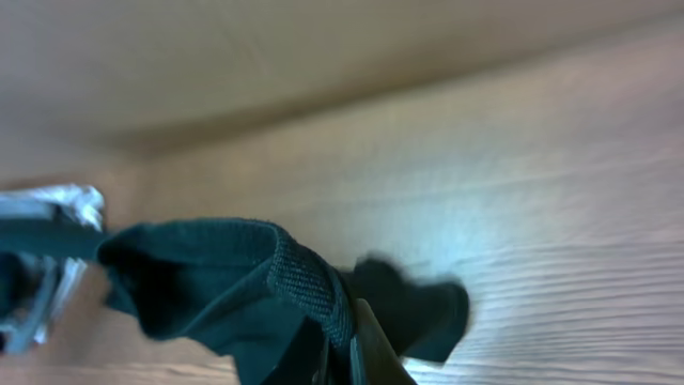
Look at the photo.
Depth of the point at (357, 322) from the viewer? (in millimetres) Approx. 76 mm.
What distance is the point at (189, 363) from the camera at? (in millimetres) Approx. 512 mm.
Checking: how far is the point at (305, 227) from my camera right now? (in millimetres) Approx. 505 mm.
